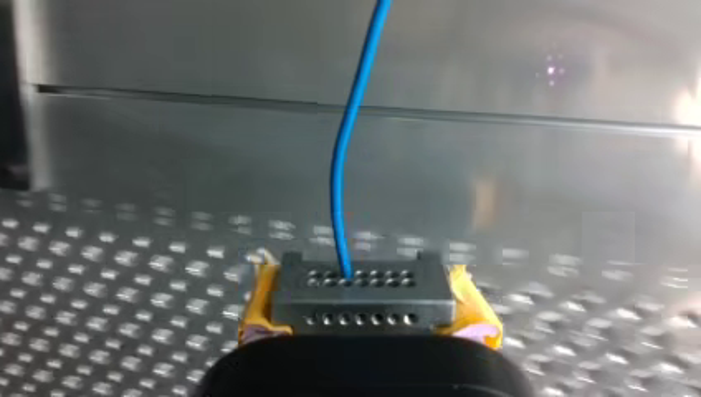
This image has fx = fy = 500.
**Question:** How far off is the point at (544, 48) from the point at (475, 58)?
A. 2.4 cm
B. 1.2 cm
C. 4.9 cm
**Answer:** A. 2.4 cm

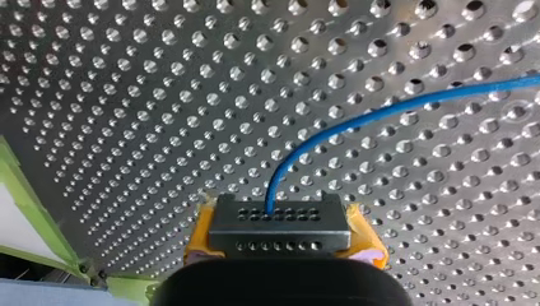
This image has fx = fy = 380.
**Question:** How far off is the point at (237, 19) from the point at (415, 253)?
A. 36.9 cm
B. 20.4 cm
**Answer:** B. 20.4 cm

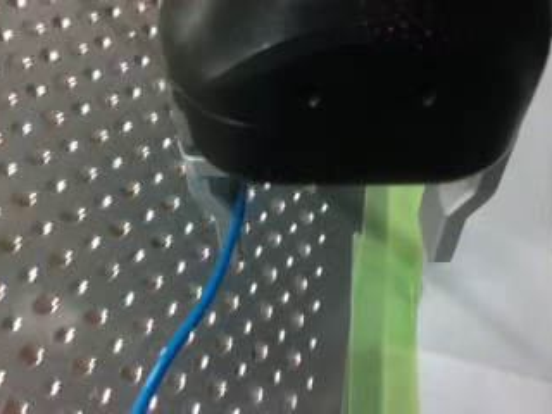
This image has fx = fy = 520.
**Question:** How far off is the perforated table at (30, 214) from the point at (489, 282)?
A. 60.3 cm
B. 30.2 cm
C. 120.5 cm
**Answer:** B. 30.2 cm

